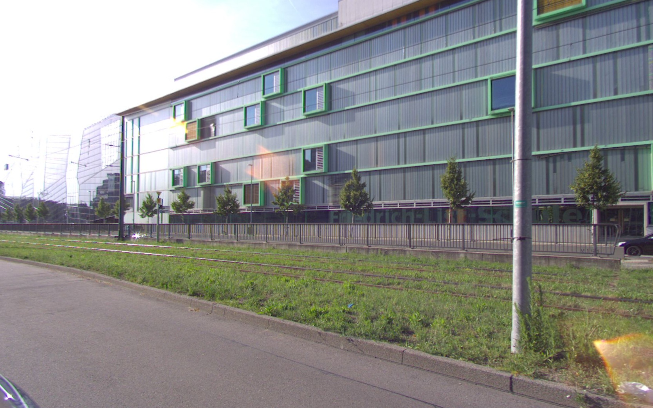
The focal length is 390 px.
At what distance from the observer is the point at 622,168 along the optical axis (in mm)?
29077

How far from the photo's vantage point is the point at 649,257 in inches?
676

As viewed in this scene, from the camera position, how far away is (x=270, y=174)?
176ft

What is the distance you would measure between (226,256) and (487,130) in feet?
94.6

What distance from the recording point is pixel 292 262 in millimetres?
12902

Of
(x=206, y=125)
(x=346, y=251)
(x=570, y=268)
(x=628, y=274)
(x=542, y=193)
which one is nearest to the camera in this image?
(x=628, y=274)

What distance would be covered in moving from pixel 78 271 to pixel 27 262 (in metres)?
3.77

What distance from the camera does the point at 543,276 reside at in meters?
10.2

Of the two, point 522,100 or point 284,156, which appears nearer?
point 522,100

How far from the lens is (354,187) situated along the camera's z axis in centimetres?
3794

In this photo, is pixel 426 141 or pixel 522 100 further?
pixel 426 141

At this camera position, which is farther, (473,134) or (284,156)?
(284,156)

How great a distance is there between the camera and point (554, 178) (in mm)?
31884

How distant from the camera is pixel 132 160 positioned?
7791cm

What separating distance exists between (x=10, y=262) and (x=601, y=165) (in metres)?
31.8

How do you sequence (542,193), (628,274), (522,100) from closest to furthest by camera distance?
(522,100) → (628,274) → (542,193)

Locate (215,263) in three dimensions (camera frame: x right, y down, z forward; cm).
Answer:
(-347, 182, 1224)

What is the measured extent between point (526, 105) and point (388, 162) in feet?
125

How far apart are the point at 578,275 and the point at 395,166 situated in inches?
1239

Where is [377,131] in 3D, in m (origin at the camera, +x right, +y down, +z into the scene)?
(5.57, -7.72, 42.76)

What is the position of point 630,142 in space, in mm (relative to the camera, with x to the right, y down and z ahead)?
(22585, -4434, 28663)

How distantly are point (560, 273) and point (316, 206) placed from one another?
37970 millimetres

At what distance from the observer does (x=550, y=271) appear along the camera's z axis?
1122 centimetres
